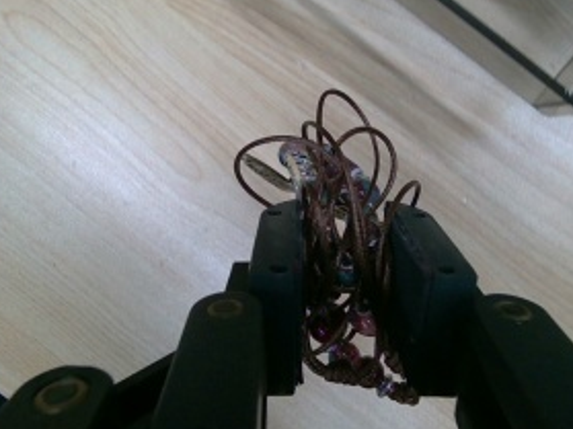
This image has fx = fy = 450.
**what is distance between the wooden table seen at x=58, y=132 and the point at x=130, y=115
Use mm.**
32 mm.

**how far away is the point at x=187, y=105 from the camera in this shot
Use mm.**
187 mm.

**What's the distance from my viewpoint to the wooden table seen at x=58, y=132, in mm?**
192 mm.

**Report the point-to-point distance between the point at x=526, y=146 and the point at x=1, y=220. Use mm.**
225 mm.

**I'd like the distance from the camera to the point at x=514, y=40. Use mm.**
174 mm.

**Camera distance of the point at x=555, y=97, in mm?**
128 mm.

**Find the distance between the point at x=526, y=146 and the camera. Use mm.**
178 mm.

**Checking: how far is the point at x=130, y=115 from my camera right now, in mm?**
189 mm.

